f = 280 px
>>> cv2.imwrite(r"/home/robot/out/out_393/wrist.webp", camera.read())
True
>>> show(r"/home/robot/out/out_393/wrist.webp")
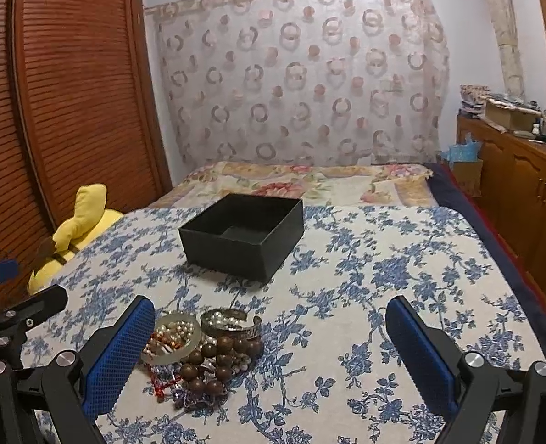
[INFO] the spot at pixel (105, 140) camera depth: 1.03 m.
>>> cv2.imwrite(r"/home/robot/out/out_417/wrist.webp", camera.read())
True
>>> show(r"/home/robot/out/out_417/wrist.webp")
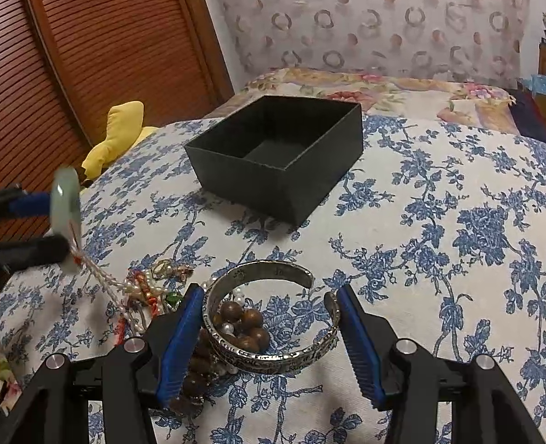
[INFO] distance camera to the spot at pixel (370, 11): 1.43 m.
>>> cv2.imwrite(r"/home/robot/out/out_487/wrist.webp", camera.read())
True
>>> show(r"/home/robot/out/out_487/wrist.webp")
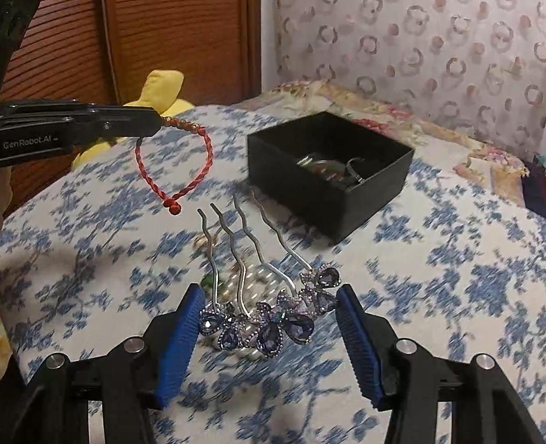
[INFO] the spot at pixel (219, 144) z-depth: 0.38 m.
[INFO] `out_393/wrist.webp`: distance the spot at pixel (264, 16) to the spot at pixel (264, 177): 1.34 m.
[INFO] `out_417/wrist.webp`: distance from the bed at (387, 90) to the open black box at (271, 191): 1.13 m.
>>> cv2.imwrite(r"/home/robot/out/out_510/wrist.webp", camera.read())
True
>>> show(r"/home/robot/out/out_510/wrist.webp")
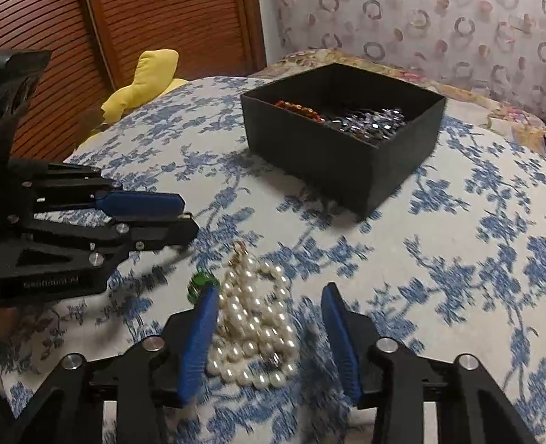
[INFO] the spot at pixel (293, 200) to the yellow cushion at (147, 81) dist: 0.56 m.
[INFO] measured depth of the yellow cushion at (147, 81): 0.55 m.
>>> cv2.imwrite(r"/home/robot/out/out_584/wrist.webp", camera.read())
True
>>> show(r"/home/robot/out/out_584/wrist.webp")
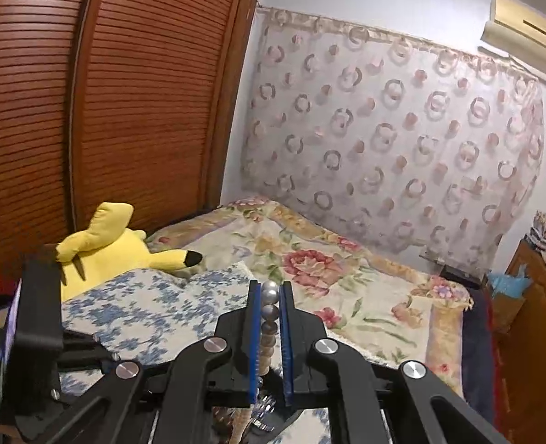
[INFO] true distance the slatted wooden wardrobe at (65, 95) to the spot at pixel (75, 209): 0.38 m.
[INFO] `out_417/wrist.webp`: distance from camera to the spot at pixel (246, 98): 1.22 m.
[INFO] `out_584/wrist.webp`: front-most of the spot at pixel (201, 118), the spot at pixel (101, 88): The spot at pixel (101, 88).
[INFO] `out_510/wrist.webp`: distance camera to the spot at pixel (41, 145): 0.60 m.
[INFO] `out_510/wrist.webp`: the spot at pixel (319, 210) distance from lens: 0.20 m.
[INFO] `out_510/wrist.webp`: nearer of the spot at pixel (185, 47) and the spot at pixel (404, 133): The spot at pixel (404, 133).
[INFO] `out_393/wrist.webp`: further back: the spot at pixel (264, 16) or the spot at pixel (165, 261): The spot at pixel (264, 16).
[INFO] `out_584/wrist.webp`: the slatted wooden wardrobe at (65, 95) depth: 0.63 m.
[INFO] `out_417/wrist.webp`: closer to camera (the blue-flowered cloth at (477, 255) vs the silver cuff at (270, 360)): The silver cuff.
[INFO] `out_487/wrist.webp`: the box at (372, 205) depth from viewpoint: 0.25 m.
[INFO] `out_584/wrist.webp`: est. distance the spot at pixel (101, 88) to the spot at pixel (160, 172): 0.47 m.
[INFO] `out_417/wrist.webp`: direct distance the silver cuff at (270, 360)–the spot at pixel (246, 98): 1.29 m.
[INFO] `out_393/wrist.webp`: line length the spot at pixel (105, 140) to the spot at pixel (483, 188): 2.19 m.
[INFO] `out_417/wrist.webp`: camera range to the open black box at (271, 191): 0.21 m.
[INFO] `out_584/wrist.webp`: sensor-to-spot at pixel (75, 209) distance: 0.78 m.
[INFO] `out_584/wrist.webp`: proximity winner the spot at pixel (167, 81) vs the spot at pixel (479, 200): The spot at pixel (167, 81).
